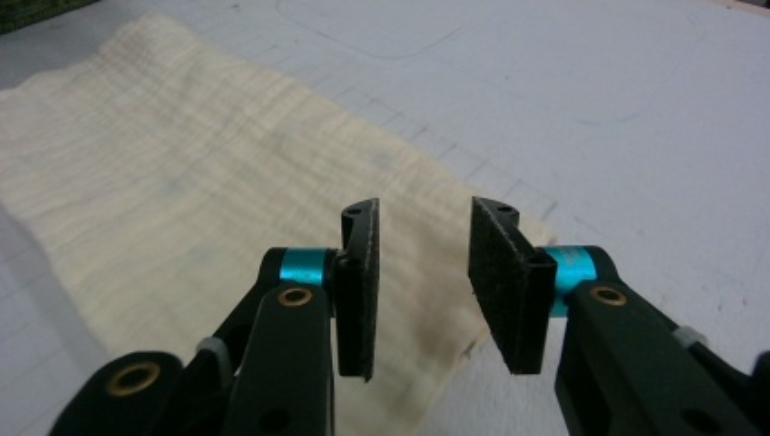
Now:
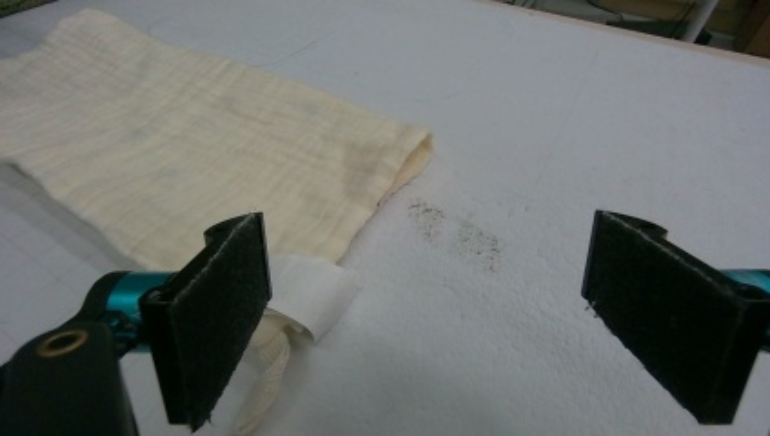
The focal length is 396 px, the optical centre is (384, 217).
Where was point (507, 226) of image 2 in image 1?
[718, 323]
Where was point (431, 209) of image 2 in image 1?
hidden
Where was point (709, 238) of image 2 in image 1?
out of view
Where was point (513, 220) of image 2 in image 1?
[725, 316]
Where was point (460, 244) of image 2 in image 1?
hidden
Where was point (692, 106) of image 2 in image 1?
out of view
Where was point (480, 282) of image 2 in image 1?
hidden
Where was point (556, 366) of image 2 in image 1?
out of view
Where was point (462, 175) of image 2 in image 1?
[649, 237]
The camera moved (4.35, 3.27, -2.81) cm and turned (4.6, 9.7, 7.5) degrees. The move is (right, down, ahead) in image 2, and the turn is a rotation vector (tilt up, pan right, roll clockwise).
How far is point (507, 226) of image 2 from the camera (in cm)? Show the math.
Same point in image 1: (718, 323)
Lens distortion: small
Without the rotation = (718, 323) rotated by (-4.6, -9.7, -7.5) degrees = (633, 307)
Parallax in x = 633 - 507 = 126 px
Pixels from centre = 633 - 384 = 249 px
Depth = (focal length * move right - pixels from centre * move ahead) / parallax = (396 * 4.35 - 249 * (-2.81)) / 126 = (1722.6 - (-699.69)) / 126 = 2422.29 / 126 = 19.2 cm
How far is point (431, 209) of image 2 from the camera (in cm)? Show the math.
Same point in image 1: hidden, so can't triangulate
Depth ~ 19.5 cm
